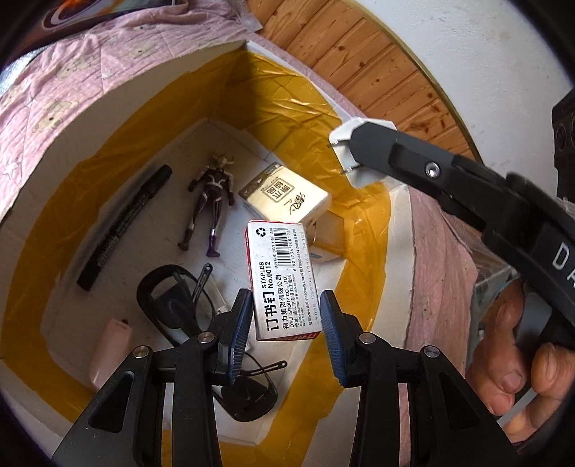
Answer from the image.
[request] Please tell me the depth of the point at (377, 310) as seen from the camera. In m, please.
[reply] around 0.156m
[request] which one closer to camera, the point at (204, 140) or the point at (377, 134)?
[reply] the point at (377, 134)
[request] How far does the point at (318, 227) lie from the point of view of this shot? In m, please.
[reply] around 0.211m
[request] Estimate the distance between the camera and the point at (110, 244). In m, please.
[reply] around 0.135m
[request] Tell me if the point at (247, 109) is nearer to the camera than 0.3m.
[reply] yes
